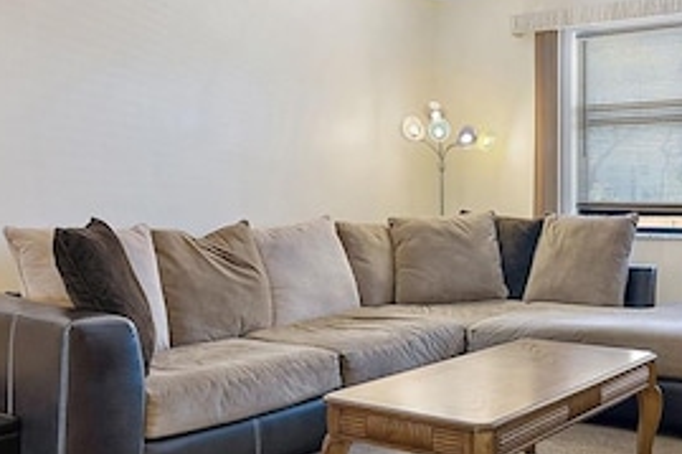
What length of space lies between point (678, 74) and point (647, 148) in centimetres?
49

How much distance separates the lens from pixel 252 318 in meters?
3.82

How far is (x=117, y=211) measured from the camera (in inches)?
159

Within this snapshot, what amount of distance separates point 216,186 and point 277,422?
63.9 inches

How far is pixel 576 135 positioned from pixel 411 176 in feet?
3.87

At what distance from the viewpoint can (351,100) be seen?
5184 mm

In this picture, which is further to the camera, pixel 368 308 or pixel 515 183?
pixel 515 183

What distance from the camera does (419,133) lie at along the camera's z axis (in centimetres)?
540

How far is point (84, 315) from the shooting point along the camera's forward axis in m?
2.77

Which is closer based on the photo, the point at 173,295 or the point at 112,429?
the point at 112,429

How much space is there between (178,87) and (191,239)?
898 mm

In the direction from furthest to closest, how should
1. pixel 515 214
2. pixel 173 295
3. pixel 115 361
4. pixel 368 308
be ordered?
pixel 515 214 > pixel 368 308 > pixel 173 295 > pixel 115 361

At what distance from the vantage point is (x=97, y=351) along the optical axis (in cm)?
268

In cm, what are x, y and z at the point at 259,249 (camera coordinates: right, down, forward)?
(-37, 10, 409)

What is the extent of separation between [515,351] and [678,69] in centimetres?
253

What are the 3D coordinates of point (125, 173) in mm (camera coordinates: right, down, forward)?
(-979, -259, 4074)

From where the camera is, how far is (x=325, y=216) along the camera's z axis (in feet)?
15.3

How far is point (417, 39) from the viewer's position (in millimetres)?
5636

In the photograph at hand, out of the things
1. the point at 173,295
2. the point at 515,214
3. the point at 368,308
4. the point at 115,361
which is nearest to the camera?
the point at 115,361

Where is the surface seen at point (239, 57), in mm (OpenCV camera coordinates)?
(-520, -925, 4534)

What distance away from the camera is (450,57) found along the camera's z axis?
5717 millimetres

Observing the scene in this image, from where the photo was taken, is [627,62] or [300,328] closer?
[300,328]

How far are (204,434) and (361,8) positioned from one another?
10.2 ft
